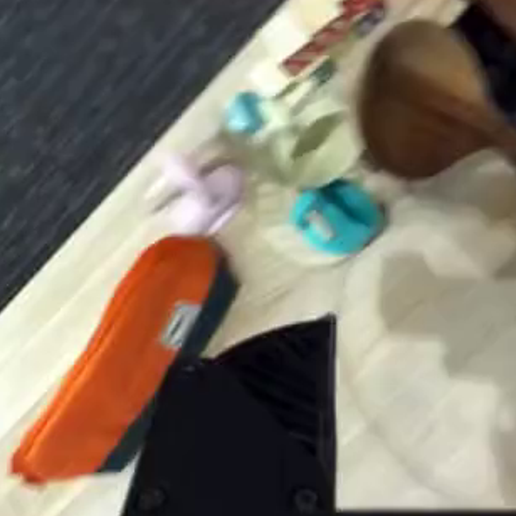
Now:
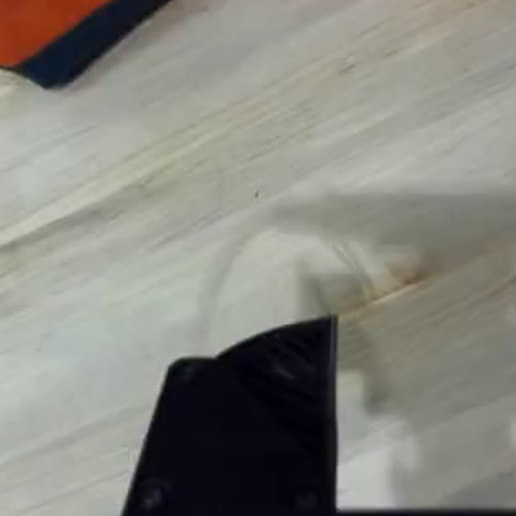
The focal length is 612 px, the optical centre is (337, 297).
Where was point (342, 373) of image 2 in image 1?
out of view
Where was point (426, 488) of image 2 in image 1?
out of view
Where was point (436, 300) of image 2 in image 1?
out of view
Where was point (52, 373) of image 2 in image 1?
out of view
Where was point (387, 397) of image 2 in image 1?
out of view
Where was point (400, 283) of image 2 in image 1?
out of view
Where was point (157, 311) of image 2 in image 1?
out of view
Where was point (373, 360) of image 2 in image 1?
out of view
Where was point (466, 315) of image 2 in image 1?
out of view
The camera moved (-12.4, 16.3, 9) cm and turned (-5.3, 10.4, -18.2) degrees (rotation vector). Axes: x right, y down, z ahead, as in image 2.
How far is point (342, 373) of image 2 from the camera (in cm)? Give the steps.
In image 1: out of view, so can't triangulate
Depth ≈ 41.0 cm
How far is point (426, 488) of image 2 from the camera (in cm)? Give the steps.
In image 1: out of view, so can't triangulate
Depth ≈ 40.8 cm
